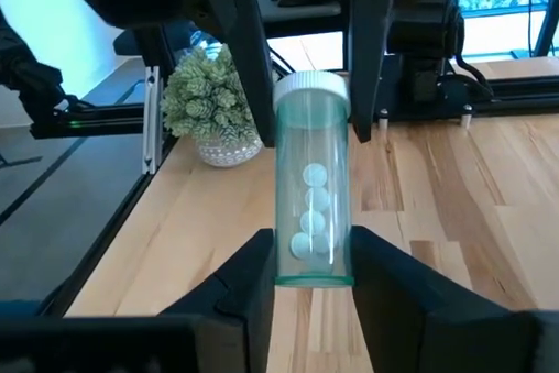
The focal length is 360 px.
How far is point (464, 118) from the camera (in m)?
0.467
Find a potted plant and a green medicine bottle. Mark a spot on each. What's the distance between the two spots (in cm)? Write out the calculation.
Potted plant: pixel (204, 103), depth ≈ 39.0 cm
Green medicine bottle: pixel (311, 101), depth ≈ 11.3 cm
Offset in the image plane ≈ 11.0 cm
Depth offset = 39.0 − 11.3 = 27.7 cm
Total distance = √(offset in the image plane² + depth offset²) = √(11.0² + 27.7²) = 29.8 cm
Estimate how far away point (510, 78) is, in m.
0.514
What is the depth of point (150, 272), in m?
0.352
